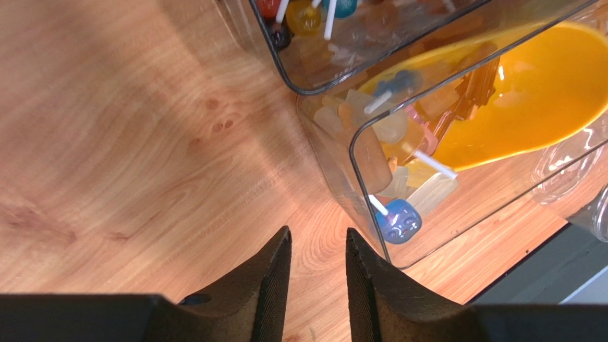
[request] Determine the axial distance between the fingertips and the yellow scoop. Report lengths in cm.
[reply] Approximately 5.9 centimeters
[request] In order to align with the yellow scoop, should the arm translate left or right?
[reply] Right
